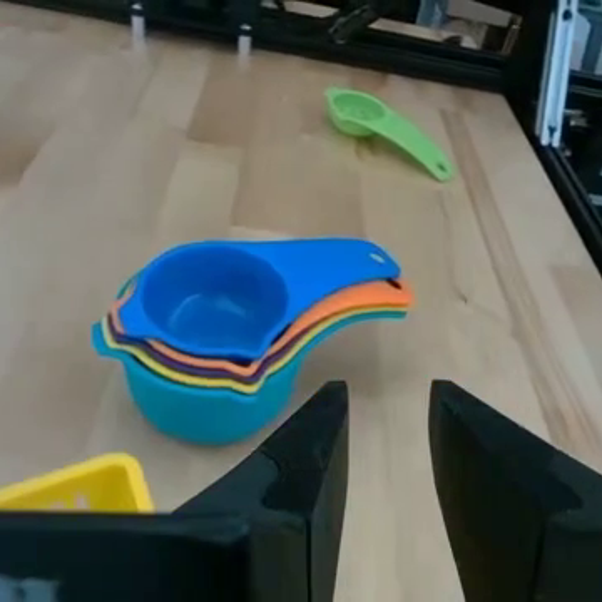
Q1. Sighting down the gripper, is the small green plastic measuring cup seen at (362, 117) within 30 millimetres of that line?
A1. no

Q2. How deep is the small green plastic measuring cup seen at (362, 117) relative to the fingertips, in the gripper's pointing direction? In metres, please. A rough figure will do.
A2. The forward distance from the fingertips along the tool axis to the small green plastic measuring cup seen at (362, 117) is 0.41 metres.

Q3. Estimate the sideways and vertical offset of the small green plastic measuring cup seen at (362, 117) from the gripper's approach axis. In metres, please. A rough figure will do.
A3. The sideways and vertical offset from the gripper's axis to the small green plastic measuring cup seen at (362, 117) is 0.01 metres right and 0.05 metres up.

